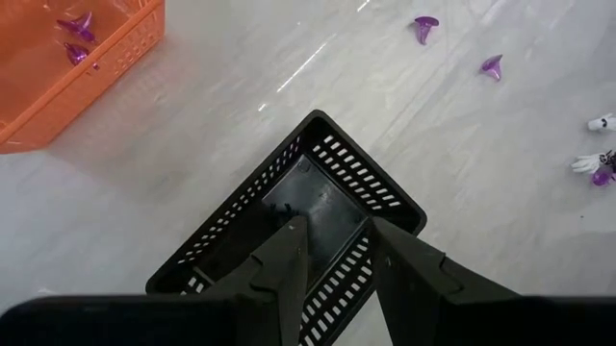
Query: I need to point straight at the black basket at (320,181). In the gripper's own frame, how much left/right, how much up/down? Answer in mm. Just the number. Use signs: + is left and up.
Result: [+3, -36]
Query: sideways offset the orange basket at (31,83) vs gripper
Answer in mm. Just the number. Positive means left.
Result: +208
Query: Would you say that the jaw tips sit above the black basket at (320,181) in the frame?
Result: no
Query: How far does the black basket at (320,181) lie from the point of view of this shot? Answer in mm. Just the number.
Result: 257
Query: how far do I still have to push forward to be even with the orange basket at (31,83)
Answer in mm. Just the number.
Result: 130
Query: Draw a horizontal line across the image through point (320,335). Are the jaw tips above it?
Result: yes
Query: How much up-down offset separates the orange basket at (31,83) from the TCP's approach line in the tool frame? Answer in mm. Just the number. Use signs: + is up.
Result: +43
